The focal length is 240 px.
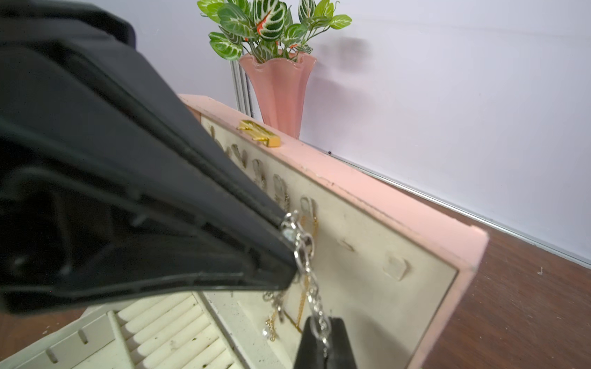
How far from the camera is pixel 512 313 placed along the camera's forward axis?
0.950 feet

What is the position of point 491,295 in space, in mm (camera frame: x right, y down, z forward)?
(281, 148, 311)

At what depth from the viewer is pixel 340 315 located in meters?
0.116

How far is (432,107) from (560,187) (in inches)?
9.15

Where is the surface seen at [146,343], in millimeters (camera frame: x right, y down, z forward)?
(-133, 133, 219)

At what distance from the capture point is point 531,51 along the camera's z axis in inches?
12.35

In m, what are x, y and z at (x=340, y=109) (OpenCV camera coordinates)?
(0.113, -0.169, 0.563)

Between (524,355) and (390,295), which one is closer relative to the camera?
(390,295)

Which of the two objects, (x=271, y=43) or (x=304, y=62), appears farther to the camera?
(x=304, y=62)

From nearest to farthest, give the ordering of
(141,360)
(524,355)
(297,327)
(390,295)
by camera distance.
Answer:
1. (390,295)
2. (297,327)
3. (141,360)
4. (524,355)

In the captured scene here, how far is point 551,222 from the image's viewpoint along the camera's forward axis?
363mm

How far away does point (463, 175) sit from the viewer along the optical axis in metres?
0.428

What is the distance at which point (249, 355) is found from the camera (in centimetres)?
20.0

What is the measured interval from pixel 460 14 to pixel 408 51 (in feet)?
0.289

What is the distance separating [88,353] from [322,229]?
26.8cm

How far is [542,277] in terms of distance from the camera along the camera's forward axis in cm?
32.8

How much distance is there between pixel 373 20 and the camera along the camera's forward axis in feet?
1.473

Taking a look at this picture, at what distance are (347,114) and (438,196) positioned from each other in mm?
264

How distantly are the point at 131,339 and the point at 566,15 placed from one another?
611 millimetres

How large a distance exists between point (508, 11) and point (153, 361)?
58.2cm

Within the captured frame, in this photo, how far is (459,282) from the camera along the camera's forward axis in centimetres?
6.8

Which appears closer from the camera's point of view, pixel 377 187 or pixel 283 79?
pixel 377 187

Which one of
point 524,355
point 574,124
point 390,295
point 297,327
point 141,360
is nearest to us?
point 390,295
